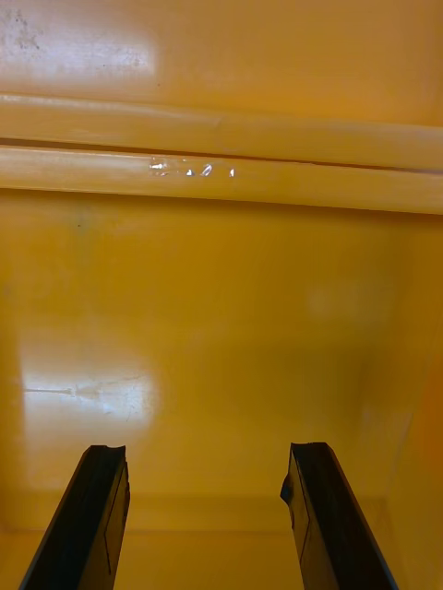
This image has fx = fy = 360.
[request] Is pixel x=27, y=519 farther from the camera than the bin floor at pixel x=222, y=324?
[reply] Yes
